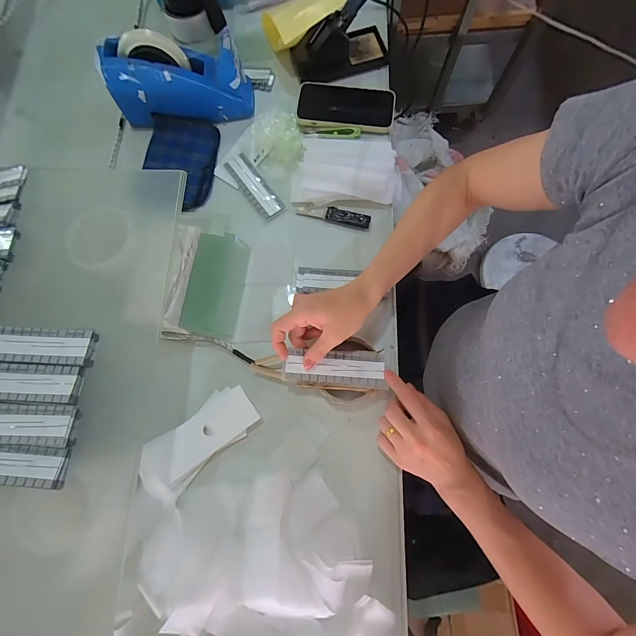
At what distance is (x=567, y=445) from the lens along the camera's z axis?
229 millimetres

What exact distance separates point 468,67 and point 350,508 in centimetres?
161.1

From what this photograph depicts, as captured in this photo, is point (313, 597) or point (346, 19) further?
point (346, 19)

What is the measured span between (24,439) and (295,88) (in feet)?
2.129

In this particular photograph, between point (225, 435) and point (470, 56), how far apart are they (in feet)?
5.154

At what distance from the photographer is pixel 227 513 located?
1.287ft

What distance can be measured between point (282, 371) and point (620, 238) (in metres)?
0.352

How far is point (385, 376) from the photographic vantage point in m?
0.407

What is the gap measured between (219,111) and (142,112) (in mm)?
124

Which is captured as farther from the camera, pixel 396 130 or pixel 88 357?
pixel 396 130

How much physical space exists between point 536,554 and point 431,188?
41.5cm

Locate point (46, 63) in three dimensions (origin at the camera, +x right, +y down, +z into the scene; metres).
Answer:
(-0.462, -0.434, 0.552)

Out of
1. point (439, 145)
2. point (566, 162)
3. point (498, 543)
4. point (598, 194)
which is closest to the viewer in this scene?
point (598, 194)

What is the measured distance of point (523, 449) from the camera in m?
0.261

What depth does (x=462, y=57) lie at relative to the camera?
1239mm

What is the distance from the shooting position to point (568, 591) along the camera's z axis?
0.312 meters

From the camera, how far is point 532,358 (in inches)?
10.46

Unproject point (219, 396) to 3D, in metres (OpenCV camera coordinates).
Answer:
(-0.132, 0.105, 0.435)

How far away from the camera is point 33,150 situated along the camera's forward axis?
1.883 feet

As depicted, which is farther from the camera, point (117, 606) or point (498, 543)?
point (117, 606)

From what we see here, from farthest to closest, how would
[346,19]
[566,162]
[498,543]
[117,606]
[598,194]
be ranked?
[346,19], [117,606], [498,543], [566,162], [598,194]

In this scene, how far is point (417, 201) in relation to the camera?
1.314ft

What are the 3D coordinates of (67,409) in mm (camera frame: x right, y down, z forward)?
(-270, 99, 350)
